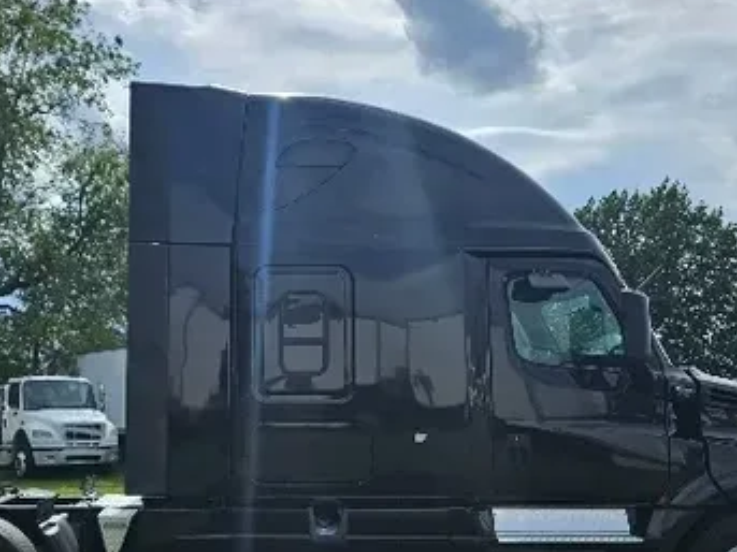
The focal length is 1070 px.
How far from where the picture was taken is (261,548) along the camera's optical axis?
672 centimetres

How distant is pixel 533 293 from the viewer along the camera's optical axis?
719 centimetres

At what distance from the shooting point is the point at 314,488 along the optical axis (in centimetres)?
682

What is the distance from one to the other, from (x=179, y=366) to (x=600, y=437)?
278 cm

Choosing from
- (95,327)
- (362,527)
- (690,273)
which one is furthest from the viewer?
(690,273)

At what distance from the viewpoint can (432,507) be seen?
22.6 ft

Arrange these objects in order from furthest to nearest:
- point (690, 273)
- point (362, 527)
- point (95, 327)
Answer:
point (690, 273)
point (95, 327)
point (362, 527)

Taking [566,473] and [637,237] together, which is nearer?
[566,473]

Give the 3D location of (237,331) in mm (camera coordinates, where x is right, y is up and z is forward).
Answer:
(-851, -362, 6860)

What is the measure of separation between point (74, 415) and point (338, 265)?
1835 cm

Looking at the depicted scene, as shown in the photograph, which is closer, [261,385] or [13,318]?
[261,385]

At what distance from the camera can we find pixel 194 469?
6.74 m

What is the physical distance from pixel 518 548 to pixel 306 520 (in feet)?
4.54

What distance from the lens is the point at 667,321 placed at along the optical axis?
63.6 metres

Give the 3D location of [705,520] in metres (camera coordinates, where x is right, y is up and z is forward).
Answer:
(2.20, -1.60, 7.14)

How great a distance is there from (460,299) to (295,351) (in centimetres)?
114

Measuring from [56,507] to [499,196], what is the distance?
373 centimetres

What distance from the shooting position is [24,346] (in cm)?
3164

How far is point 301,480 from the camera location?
6.81 meters

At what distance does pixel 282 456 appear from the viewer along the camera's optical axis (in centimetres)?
680

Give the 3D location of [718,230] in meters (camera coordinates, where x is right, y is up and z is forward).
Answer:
(20.78, 2.67, 65.40)

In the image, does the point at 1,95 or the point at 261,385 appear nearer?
the point at 261,385

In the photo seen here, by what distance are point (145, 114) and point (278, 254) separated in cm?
129
